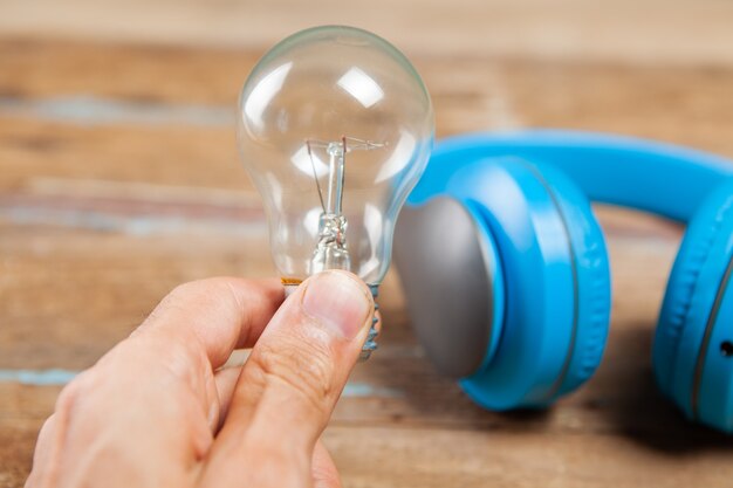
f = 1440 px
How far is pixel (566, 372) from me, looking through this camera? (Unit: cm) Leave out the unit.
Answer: 50.2
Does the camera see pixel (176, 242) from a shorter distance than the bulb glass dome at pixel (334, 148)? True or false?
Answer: False.
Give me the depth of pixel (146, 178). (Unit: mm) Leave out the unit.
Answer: 694
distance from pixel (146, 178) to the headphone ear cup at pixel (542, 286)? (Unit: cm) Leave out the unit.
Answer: 26.7
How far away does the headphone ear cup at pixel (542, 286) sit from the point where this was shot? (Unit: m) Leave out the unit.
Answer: 0.490
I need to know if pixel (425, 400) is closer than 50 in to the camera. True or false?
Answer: True.
